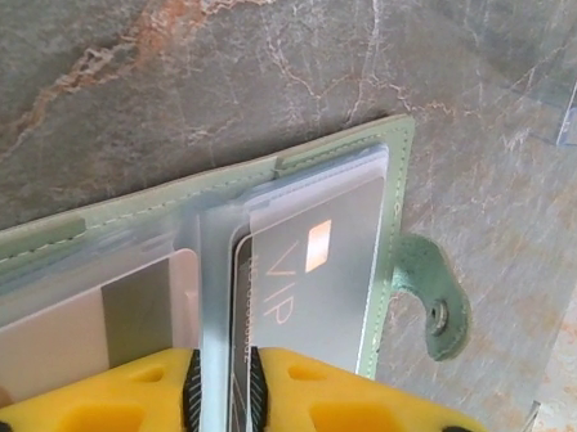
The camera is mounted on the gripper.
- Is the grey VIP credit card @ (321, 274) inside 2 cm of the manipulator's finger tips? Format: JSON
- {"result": false}
